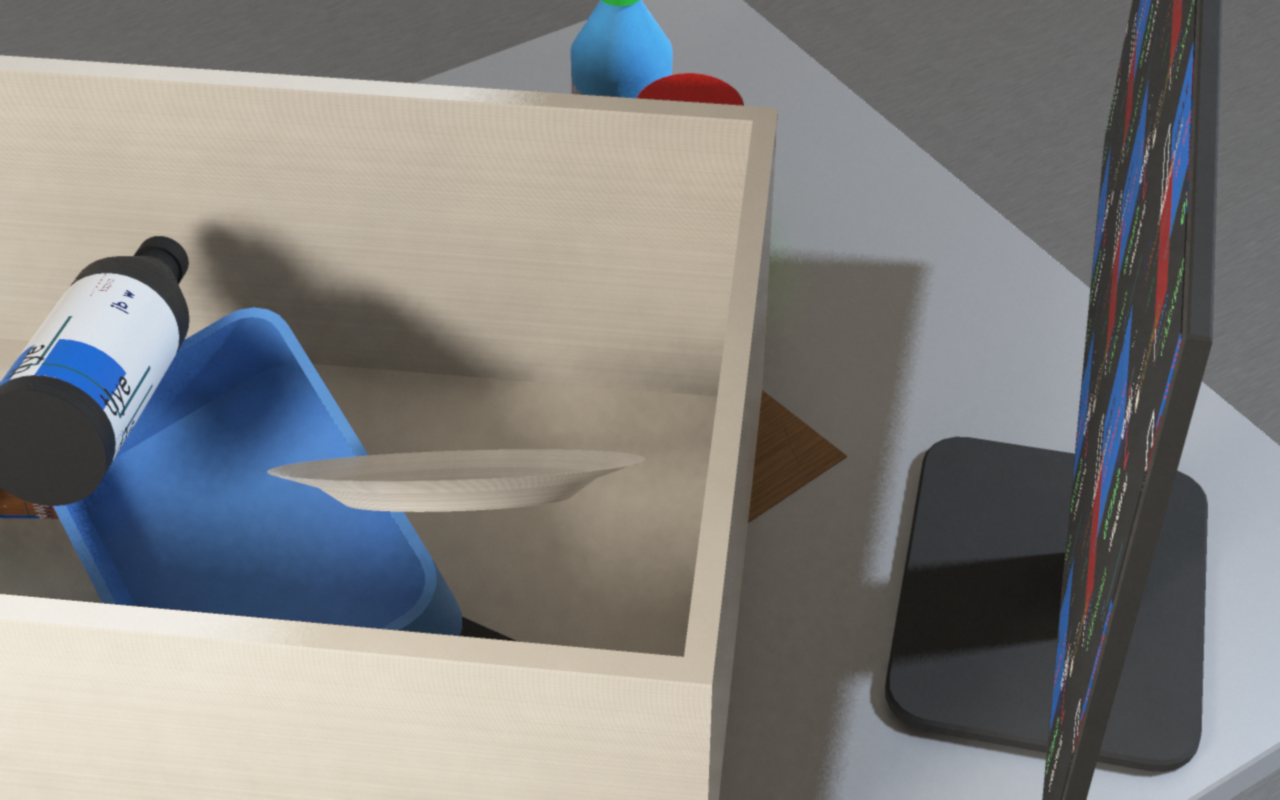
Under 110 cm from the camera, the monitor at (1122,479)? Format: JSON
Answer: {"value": true}
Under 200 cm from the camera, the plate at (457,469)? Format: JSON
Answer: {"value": true}
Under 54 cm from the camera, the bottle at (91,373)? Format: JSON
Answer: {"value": false}
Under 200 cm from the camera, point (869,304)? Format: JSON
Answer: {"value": true}
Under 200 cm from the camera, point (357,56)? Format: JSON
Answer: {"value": false}
